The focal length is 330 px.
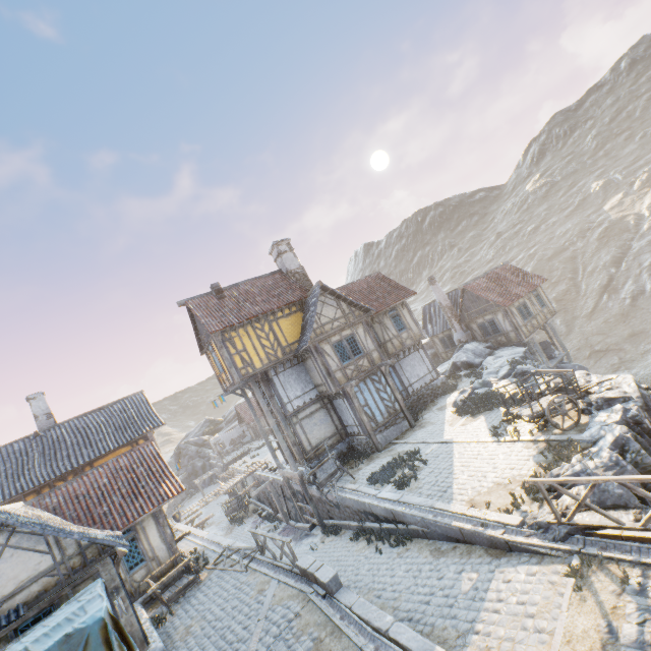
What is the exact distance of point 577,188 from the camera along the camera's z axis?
74.4 m

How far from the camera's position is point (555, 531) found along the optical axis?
7078mm

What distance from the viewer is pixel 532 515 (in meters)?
7.86

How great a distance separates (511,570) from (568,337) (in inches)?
1778

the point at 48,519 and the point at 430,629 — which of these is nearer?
the point at 430,629

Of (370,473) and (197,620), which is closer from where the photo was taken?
(197,620)

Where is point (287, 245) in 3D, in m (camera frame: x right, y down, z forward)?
(-2.73, -5.72, 23.31)

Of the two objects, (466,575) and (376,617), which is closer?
(376,617)

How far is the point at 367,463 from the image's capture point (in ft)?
56.1

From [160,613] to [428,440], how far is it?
510 inches

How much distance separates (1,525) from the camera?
9.55 m

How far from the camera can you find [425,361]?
23.1 metres

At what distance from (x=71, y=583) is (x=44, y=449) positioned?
1282 centimetres

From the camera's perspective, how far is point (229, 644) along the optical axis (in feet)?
30.0

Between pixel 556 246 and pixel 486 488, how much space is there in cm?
6594

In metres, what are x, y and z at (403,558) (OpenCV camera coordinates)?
(2.47, 7.41, 10.34)

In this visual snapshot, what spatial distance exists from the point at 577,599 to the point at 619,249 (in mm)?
58308

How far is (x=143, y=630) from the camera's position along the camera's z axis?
1042 cm

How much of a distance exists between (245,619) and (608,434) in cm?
1205

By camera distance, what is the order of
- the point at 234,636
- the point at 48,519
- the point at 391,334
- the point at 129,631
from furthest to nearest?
the point at 391,334
the point at 48,519
the point at 129,631
the point at 234,636

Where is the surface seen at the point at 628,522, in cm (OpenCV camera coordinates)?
(580, 377, 624)

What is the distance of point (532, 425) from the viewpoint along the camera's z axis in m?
12.3

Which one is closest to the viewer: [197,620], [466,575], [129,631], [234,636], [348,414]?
[466,575]
